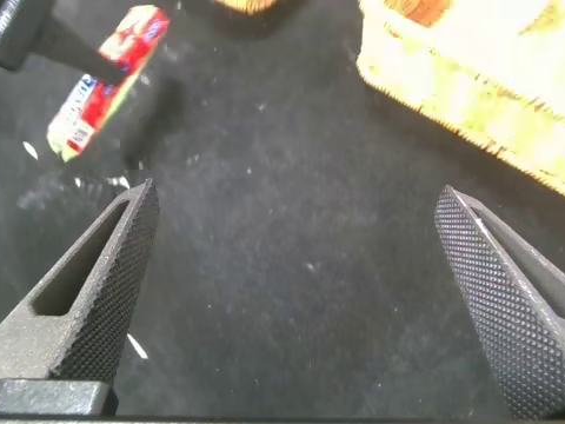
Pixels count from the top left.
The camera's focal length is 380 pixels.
Input: What's farther from the viewpoint: pixel x=143, y=292 or pixel x=94, y=304?
Output: Pixel x=143, y=292
Input: Please tell me the depth of pixel x=73, y=198 as seen from the camera. A rough figure will do.
Output: Roughly 320 millimeters
Input: Find the distance between pixel x=266, y=375 and the camera. A rough figure will do.
Output: Roughly 246 millimeters
Input: Which one is closer to the lens, pixel x=37, y=66 or pixel x=524, y=67, in this image?
Output: Pixel x=524, y=67
Input: What's the camera depth reading for pixel x=121, y=91? A rough figure will do.
Output: Roughly 281 millimeters
